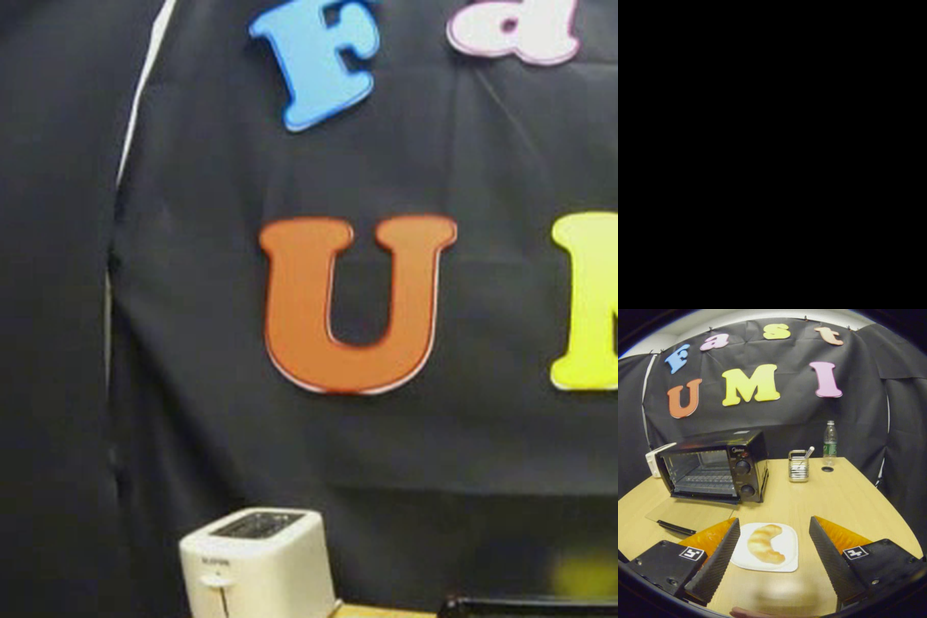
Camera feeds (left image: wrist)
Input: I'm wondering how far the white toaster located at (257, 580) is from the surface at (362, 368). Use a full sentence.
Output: The real-world distance between the surface at (362, 368) and the white toaster located at (257, 580) is approximately 41.0 centimetres.
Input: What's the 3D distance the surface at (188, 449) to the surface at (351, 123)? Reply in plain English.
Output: Straight-line distance, the surface at (188, 449) to the surface at (351, 123): 63.1 centimetres.
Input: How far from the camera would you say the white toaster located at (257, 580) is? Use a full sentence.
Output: The photo places the white toaster located at (257, 580) at a depth of 61.7 centimetres.
